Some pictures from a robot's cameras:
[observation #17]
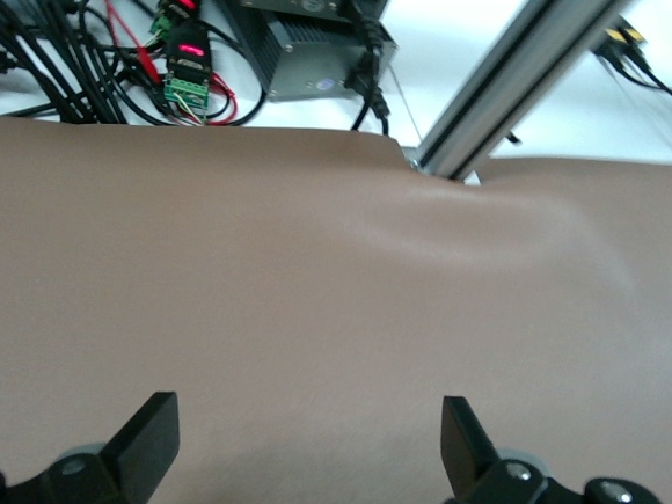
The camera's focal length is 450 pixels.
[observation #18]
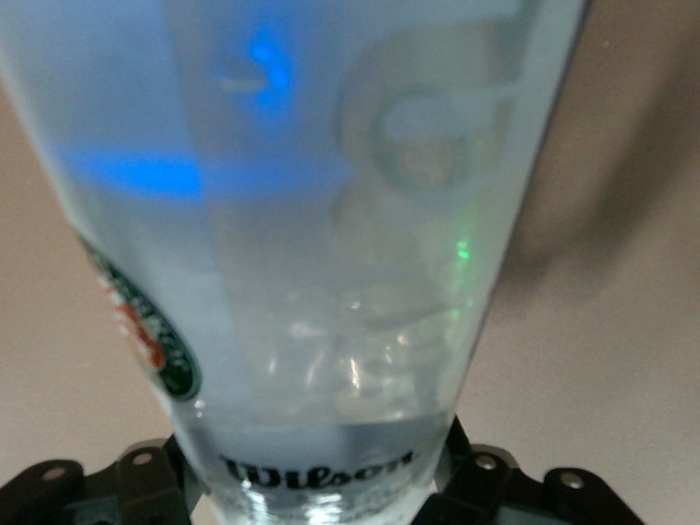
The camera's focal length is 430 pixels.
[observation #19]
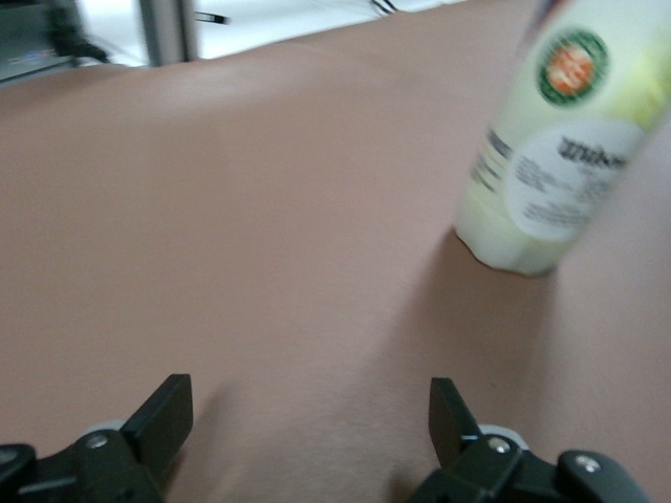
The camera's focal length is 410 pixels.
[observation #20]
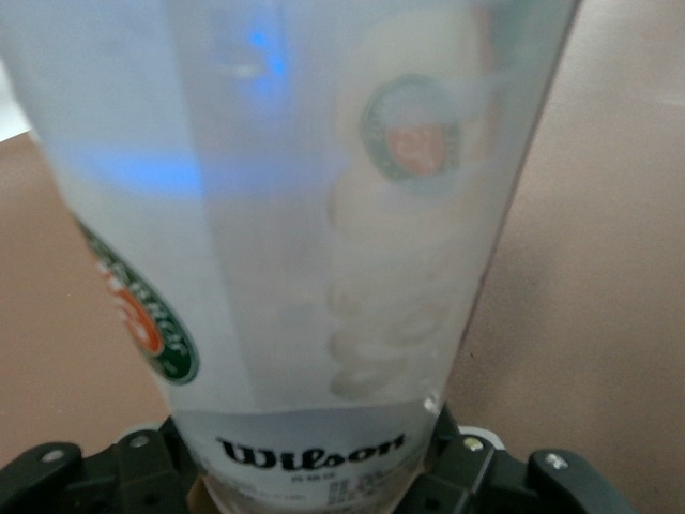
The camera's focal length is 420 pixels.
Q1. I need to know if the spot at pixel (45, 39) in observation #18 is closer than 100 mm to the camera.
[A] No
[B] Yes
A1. [B]

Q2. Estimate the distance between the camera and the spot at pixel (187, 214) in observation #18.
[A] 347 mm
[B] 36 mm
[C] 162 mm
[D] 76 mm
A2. [D]

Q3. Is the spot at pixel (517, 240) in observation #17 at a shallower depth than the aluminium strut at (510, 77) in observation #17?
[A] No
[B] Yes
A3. [A]

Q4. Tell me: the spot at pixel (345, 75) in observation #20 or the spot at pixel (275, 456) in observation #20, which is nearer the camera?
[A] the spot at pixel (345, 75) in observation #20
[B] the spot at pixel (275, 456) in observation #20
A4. [A]

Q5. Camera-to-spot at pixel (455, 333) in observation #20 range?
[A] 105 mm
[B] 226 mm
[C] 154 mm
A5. [A]

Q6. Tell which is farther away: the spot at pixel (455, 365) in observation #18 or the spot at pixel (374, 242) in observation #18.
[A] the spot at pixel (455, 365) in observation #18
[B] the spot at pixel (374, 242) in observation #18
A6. [A]

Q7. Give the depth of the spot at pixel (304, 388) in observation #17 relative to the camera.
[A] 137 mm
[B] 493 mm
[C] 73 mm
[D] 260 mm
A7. [D]

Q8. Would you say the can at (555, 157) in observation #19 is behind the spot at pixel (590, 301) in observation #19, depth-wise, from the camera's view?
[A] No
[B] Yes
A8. [A]

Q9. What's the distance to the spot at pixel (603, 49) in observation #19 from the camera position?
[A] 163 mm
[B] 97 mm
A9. [A]

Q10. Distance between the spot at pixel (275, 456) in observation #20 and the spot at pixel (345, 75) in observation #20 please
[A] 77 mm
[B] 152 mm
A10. [A]

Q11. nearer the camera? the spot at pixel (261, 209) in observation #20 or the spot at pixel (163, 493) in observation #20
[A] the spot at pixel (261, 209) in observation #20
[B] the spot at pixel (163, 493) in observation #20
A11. [A]

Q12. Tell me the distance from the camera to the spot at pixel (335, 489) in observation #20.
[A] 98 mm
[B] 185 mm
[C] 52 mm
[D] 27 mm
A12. [A]

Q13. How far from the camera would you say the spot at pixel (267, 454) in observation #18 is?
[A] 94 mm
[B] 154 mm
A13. [A]

